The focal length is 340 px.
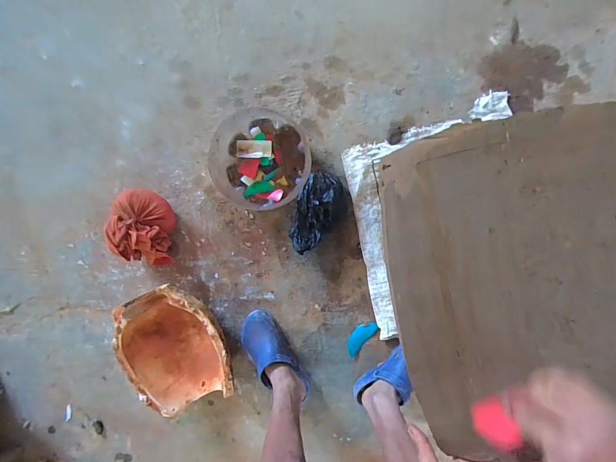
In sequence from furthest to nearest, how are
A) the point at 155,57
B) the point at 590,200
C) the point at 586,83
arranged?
1. the point at 155,57
2. the point at 586,83
3. the point at 590,200

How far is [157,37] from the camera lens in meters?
0.910

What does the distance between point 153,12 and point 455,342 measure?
3.454 feet

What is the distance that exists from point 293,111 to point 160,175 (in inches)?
16.03

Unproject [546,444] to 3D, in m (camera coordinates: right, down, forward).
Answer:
(0.237, 0.213, 0.334)

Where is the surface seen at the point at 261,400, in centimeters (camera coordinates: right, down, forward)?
(-13.4, 49.0, 97.1)

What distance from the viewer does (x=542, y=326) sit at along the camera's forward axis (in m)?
0.406

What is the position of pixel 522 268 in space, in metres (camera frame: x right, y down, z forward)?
(0.262, 0.045, 0.410)

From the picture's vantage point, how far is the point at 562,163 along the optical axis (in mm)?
400

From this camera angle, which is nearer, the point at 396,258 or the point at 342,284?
the point at 396,258

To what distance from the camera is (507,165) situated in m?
0.408

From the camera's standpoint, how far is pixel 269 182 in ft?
2.937

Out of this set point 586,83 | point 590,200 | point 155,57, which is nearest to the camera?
point 590,200

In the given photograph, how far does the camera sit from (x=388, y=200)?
431 millimetres

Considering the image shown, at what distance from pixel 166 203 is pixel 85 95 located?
408mm

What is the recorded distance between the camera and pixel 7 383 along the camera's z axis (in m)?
1.098

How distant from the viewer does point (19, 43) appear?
0.951m

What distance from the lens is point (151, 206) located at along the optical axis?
88.8 cm

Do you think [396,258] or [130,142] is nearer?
[396,258]

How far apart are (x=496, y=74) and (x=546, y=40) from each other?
0.131m

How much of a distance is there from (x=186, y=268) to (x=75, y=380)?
571 millimetres

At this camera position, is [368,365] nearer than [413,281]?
No

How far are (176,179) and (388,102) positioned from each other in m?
0.610
